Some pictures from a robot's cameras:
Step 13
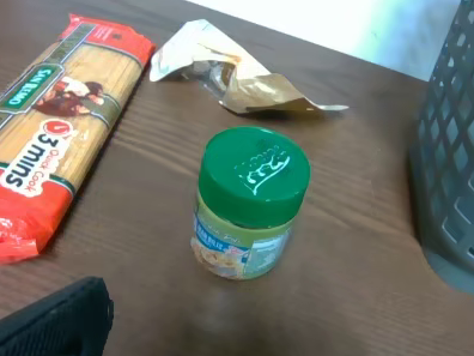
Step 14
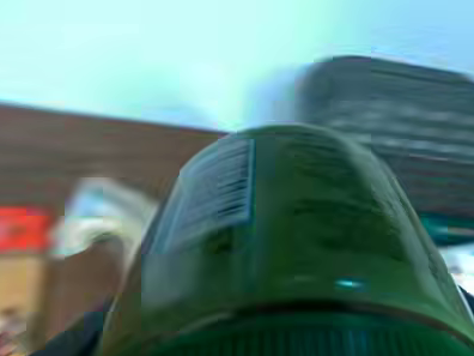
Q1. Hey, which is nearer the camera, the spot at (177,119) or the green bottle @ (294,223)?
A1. the green bottle @ (294,223)

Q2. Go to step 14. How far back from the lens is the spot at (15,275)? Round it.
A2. 47cm

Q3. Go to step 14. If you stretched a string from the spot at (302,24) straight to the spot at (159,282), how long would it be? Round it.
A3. 49cm

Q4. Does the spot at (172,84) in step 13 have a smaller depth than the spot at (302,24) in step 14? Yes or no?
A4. yes

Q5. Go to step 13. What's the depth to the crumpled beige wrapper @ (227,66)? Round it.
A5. 41cm

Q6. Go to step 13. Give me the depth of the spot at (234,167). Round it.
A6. 22cm

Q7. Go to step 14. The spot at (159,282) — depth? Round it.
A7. 7cm

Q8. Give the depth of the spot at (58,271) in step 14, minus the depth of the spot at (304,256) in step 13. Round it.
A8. 21cm

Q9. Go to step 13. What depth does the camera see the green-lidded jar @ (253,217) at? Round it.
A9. 22cm

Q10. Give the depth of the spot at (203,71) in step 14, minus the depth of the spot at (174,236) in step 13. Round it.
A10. 29cm

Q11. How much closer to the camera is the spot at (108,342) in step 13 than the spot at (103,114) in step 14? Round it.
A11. 43cm

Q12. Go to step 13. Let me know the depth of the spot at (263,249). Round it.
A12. 24cm

